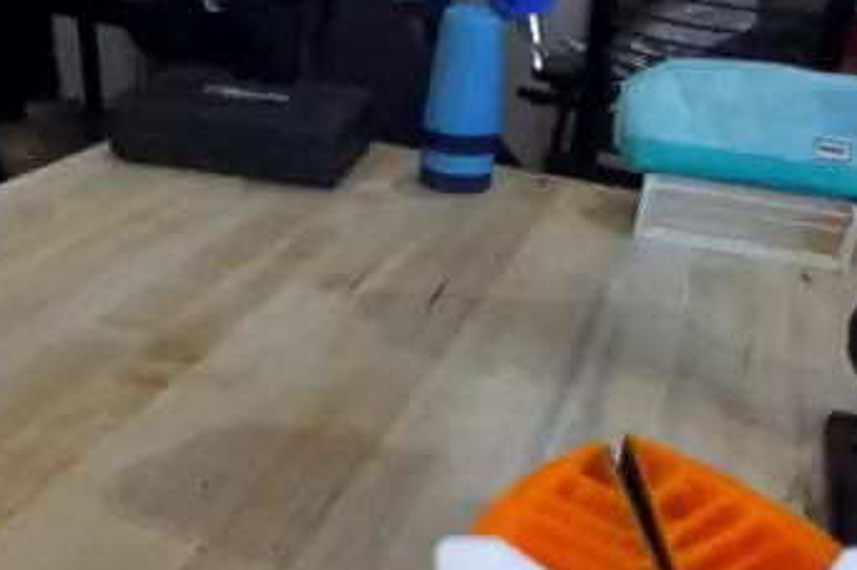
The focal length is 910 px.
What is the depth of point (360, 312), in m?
0.659
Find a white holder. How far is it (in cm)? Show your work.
Pixel: (757, 224)
Endpoints: (745, 255), (754, 190)
Size in the image = sqrt((754 - 745)^2 + (255 - 190)^2) = 66 px
True size ≈ 5.6 cm
Distance = focal length * true size / size in the image = 910 * 5.6 / 66 = 77.2 cm
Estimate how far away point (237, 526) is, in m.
0.452
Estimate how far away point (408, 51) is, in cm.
183.4
